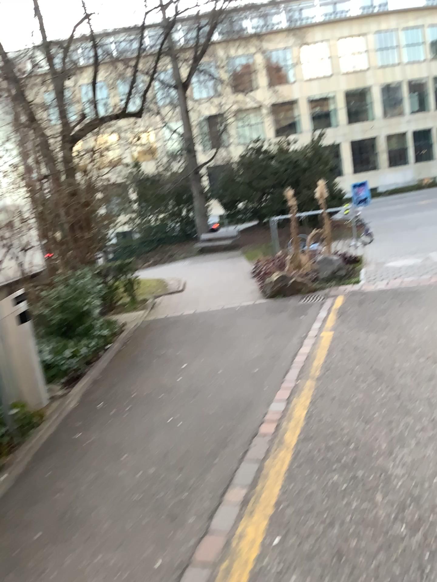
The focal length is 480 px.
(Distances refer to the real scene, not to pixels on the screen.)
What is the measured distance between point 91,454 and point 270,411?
132cm

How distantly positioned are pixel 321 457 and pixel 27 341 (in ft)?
8.80

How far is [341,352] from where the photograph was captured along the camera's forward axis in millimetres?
4652

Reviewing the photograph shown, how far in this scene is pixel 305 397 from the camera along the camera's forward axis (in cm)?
375

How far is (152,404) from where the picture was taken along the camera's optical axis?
4.11 m

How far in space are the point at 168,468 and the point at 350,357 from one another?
2.18m

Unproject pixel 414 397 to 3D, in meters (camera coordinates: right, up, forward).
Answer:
(1.39, -0.80, 3.41)

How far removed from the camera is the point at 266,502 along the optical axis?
2.49 m

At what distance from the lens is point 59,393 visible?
4.44 meters

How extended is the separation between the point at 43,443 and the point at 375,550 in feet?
8.28

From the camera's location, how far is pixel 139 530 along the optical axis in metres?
2.42

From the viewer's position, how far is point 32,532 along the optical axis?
2.53 metres

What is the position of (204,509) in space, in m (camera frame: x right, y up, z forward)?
(-0.07, -1.18, 2.53)

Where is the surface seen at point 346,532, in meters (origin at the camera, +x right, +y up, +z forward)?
(0.57, -1.11, 2.16)

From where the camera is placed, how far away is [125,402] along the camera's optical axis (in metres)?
4.27

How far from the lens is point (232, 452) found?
3088 mm
